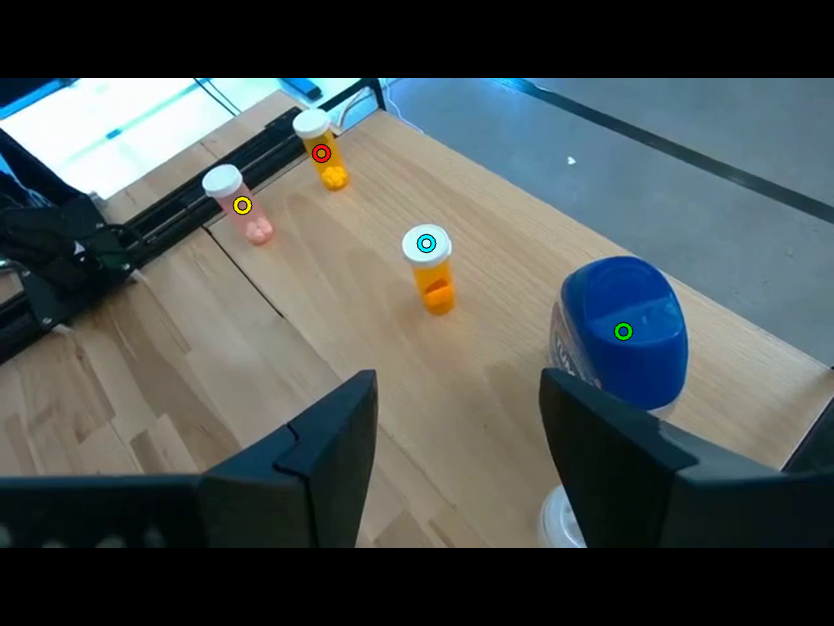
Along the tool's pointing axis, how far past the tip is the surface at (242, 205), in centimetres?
21.8
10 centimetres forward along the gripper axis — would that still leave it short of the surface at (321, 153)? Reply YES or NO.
YES
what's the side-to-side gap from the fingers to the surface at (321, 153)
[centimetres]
9.2 left
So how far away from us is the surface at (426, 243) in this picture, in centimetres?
23.2
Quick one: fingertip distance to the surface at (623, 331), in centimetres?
8.3
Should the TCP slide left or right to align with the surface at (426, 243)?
left
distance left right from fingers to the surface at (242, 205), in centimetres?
14.5 left
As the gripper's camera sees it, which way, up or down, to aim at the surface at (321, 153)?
up
